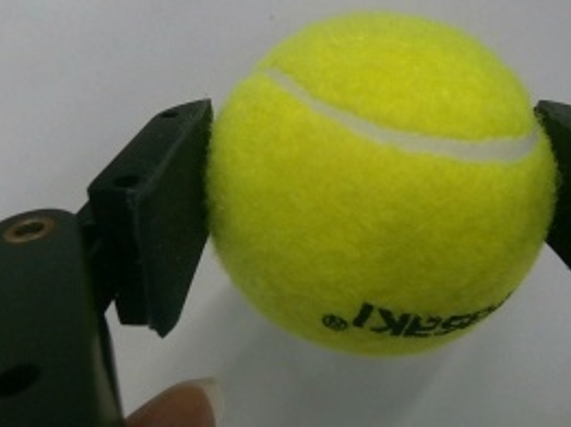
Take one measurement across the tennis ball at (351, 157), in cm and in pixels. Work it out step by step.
Actual size ≈ 6.5 cm
Endpoints: (258, 64), (498, 304)
Size in the image = √((498 − 258)² + (304 − 64)²) = 339 px
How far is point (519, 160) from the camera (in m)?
0.085
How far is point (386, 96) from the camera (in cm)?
8.2
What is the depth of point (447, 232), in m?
0.079
